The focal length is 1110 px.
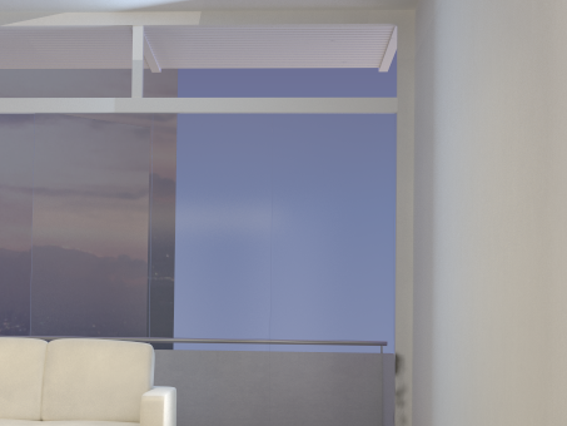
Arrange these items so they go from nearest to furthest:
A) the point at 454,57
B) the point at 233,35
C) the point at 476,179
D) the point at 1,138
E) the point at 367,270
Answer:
the point at 476,179, the point at 454,57, the point at 367,270, the point at 233,35, the point at 1,138

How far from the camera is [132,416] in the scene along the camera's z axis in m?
6.37

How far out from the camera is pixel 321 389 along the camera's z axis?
29.5 ft

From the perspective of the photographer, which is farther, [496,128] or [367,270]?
[367,270]

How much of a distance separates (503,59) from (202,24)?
4.23 meters

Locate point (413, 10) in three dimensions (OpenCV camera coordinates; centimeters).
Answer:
(105, -164, 932)

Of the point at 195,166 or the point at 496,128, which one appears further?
the point at 195,166

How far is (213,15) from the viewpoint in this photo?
932cm

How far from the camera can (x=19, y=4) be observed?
909cm

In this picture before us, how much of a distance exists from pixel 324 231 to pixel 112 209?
69.5 inches

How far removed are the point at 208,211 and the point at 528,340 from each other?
467 centimetres

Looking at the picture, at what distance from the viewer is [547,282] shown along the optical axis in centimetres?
453

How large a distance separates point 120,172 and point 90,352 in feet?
9.59

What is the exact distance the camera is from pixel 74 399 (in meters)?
6.39

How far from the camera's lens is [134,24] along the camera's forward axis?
30.5 ft

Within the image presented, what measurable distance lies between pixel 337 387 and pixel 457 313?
96.7 inches

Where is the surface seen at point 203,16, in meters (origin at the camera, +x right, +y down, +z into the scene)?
(-0.67, -1.62, 9.31)

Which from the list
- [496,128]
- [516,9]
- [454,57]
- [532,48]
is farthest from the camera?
[454,57]

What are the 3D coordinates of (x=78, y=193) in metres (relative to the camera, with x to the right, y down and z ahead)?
(-1.71, -0.16, 9.17)

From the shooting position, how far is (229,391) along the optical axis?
898 centimetres

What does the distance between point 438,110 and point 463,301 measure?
1.72m

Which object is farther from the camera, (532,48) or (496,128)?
(496,128)

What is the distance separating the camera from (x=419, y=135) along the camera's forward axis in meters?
8.78
